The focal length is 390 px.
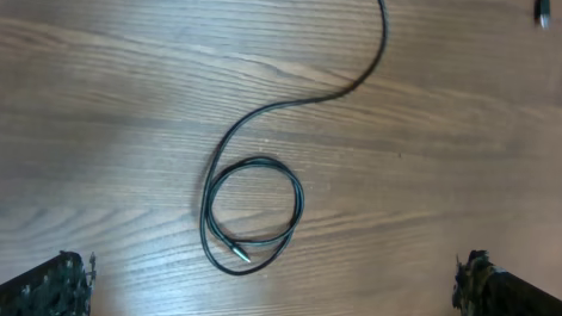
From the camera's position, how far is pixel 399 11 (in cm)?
42.6

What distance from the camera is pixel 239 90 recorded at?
1.267 feet

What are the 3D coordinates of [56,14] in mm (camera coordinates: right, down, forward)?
(-187, -119, 313)

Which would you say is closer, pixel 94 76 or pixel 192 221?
pixel 94 76

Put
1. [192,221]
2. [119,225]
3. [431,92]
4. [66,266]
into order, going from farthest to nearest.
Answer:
[431,92]
[192,221]
[119,225]
[66,266]

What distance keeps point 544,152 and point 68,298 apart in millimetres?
659

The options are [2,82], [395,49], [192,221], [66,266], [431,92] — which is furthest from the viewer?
[431,92]

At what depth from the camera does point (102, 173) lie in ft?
1.185

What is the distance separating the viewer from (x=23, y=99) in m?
0.322

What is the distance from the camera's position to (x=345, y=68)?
422 millimetres

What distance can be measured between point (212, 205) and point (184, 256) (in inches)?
2.47

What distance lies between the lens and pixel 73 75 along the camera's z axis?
1.082 ft

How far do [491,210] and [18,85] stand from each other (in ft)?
1.958

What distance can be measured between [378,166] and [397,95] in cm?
8.7

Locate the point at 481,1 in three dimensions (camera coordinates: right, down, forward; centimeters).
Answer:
(24.5, -19.1, 46.3)

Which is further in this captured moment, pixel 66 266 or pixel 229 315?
pixel 229 315

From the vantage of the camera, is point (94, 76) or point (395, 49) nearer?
point (94, 76)

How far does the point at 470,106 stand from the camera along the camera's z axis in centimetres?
50.1

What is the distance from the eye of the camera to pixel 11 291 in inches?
2.85

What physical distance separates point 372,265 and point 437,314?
0.529 feet

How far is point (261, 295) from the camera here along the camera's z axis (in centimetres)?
46.4

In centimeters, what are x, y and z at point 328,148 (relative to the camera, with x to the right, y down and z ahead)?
(5.4, -1.1, 44.1)

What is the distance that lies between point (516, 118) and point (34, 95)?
578 mm
